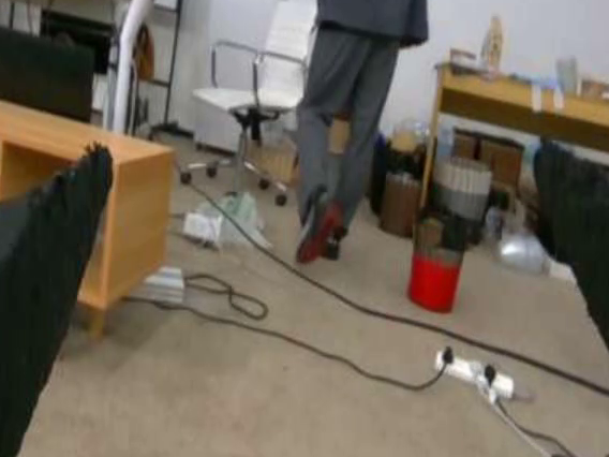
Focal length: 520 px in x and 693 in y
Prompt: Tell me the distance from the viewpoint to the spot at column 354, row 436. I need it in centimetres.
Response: 122

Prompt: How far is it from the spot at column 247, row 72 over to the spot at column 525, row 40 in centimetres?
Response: 207

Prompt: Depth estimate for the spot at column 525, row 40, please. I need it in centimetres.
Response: 378

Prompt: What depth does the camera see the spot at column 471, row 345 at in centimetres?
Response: 183

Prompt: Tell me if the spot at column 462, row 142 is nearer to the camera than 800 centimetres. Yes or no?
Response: yes

